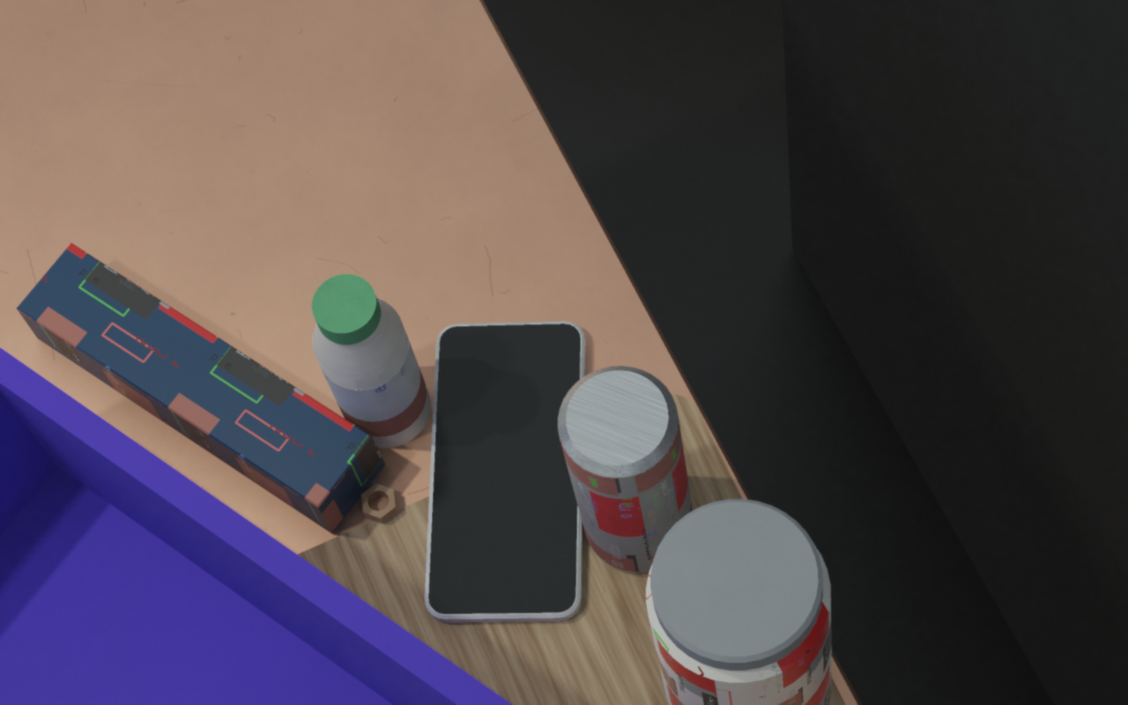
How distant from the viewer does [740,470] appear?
86.56 inches

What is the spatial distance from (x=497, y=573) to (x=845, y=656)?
95.3 centimetres

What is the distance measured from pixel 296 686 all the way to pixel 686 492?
0.691 feet

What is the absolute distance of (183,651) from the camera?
1.22 meters

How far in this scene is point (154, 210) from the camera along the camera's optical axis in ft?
4.36

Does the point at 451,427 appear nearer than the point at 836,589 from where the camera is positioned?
Yes

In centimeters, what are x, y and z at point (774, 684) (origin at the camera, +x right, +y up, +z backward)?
(8.8, -14.0, -106.6)

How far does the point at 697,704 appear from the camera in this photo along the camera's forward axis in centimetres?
110.6

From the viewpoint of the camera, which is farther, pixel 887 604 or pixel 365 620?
pixel 887 604

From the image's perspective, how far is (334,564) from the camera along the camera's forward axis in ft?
4.06

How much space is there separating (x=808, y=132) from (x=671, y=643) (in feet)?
3.30

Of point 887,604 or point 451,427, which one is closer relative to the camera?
point 451,427

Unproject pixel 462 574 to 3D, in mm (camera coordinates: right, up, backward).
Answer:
(-49, -107, -1220)

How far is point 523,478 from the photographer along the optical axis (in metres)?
1.24

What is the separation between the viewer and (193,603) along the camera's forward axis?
4.048ft

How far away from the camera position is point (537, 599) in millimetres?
1211

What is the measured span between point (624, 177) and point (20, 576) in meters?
1.16

